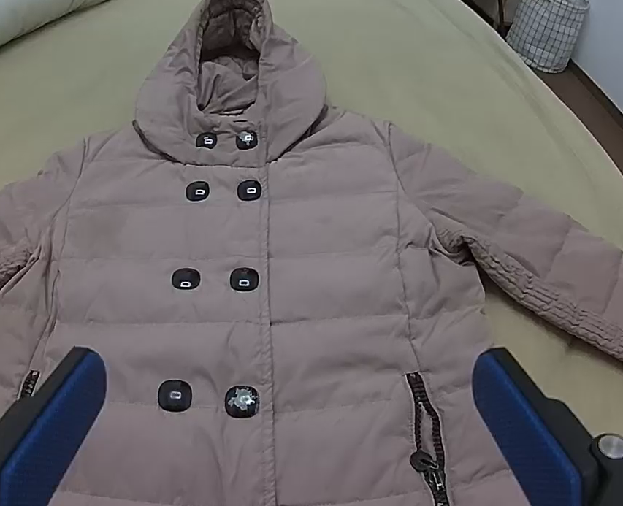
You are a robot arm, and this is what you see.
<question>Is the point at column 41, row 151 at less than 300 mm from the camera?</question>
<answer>No</answer>
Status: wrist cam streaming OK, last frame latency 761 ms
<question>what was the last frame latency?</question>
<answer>761 ms</answer>
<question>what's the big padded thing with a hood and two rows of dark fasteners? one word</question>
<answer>Coat</answer>
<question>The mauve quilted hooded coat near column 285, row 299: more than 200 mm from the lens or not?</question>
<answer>Yes</answer>
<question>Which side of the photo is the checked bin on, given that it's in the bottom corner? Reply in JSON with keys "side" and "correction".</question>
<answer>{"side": "right", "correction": "the checked bin is in the top corner, not the bottom"}</answer>
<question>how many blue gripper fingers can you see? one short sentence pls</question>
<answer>There are two blue gripper fingers.</answer>
